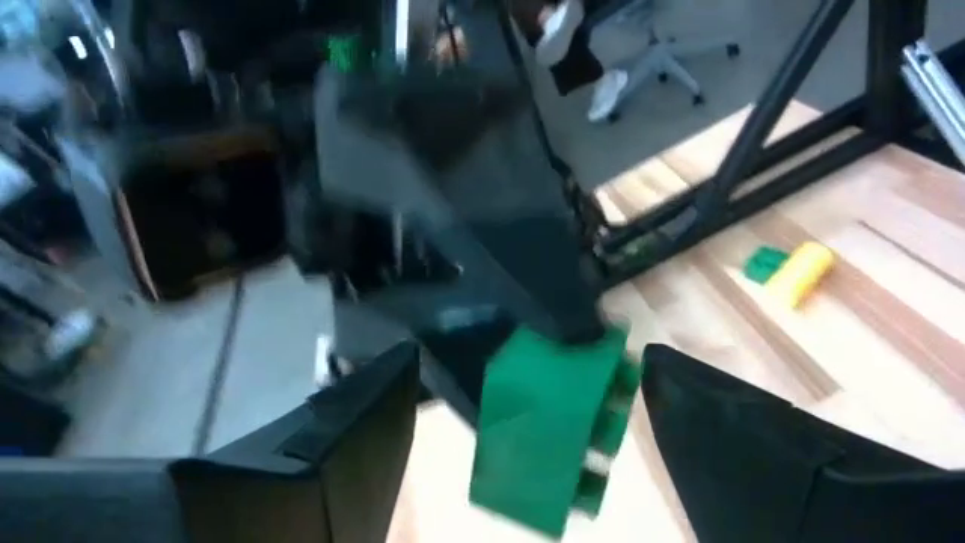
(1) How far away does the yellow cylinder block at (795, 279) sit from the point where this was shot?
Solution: 44.8 centimeters.
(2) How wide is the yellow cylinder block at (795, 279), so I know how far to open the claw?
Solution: 3.3 centimeters.
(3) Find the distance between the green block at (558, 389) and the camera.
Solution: 8.6 centimeters.
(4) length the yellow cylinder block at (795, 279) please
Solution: 6.6 centimeters.
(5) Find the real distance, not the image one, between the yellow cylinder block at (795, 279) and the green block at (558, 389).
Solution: 45.3 centimeters.
